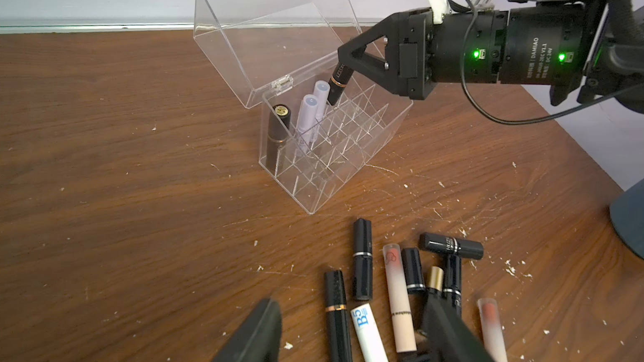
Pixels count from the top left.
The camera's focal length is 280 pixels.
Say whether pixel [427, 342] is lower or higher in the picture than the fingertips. lower
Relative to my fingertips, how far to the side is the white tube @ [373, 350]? 2.0 centimetres right
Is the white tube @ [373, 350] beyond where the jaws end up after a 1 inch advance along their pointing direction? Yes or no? yes
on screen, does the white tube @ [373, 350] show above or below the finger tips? below
